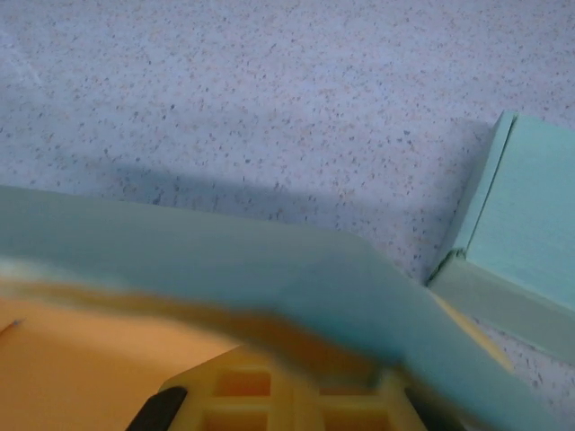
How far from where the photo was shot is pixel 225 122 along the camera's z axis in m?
0.250

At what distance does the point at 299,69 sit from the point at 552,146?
0.596 feet

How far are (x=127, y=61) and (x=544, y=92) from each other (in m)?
0.328

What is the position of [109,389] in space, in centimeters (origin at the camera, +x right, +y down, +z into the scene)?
(-8.5, 8.0, 16.4)

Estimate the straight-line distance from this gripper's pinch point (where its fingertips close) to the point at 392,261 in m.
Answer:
0.114

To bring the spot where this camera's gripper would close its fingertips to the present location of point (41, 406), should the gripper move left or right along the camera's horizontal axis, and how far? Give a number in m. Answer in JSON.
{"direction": "left", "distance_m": 0.115}

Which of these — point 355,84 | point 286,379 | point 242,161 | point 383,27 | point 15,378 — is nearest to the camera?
point 286,379

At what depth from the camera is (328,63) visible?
11.11 inches

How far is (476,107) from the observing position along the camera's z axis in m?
0.252

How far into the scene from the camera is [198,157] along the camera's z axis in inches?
9.23

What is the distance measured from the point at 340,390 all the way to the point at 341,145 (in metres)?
0.187

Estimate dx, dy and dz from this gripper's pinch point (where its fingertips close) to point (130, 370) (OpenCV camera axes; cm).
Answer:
(-7.8, 3.8, 7.5)

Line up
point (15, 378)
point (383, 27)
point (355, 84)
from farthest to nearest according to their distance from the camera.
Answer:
point (383, 27) > point (355, 84) > point (15, 378)

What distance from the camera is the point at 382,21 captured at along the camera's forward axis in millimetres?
311

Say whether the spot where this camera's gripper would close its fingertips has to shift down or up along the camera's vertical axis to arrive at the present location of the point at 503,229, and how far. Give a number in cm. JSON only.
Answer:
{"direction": "up", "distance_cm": 3.0}

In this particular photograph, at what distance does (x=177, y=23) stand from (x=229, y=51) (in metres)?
0.068

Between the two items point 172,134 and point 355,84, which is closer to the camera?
point 172,134

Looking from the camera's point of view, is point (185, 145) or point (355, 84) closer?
point (185, 145)

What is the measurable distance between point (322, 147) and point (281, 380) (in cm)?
18.9

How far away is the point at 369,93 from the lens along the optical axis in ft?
0.860

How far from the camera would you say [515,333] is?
16.6 cm

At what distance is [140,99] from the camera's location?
0.266 metres

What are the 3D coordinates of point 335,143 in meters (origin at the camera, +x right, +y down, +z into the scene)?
(0.031, -0.051, 0.237)

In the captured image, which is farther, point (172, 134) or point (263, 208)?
point (172, 134)

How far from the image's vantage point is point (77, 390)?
164 millimetres

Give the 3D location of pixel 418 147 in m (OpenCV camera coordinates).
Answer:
(0.086, -0.048, 0.234)

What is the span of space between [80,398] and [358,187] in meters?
0.183
